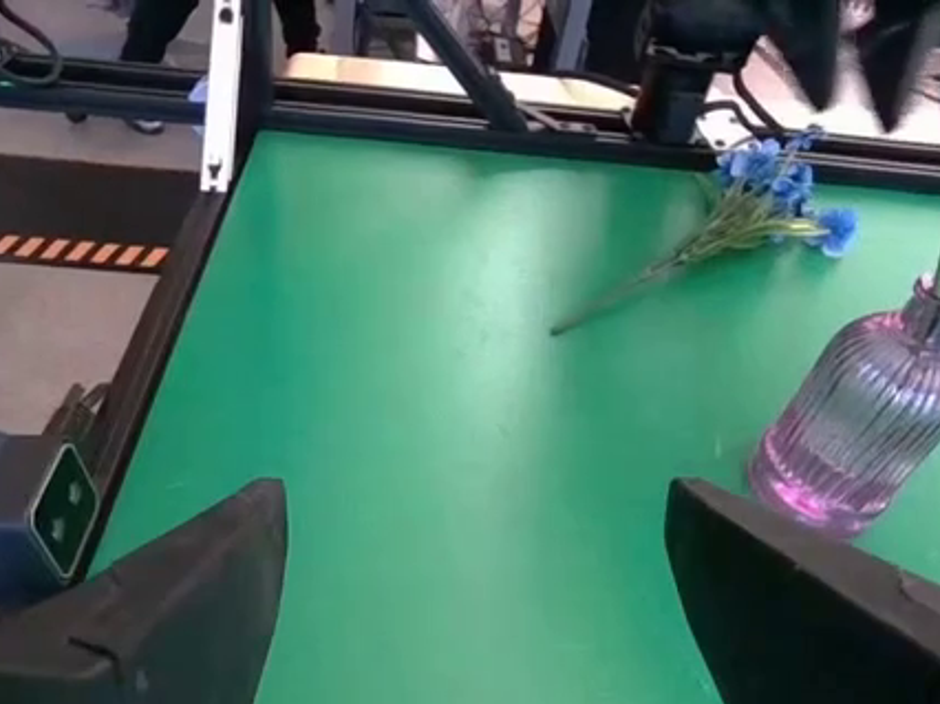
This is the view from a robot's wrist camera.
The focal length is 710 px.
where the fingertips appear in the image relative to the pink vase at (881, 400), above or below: below
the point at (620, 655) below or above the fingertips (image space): below
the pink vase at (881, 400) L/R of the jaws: right
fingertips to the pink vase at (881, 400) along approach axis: 18.8 cm
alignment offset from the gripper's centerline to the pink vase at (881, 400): right 18.9 cm and down 5.2 cm
